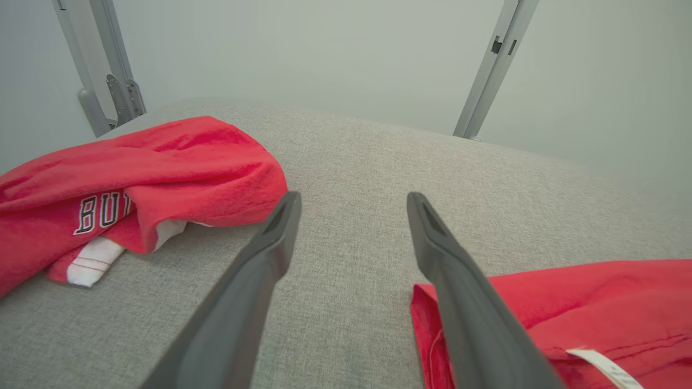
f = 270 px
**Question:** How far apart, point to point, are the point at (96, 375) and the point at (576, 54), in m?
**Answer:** roughly 0.939 m

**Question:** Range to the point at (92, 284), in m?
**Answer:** roughly 0.168 m

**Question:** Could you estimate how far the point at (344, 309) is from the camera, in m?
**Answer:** roughly 0.177 m

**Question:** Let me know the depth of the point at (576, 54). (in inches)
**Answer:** roughly 23.9 in

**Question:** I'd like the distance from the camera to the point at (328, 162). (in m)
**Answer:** roughly 0.304 m

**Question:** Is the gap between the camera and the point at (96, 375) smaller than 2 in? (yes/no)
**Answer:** no

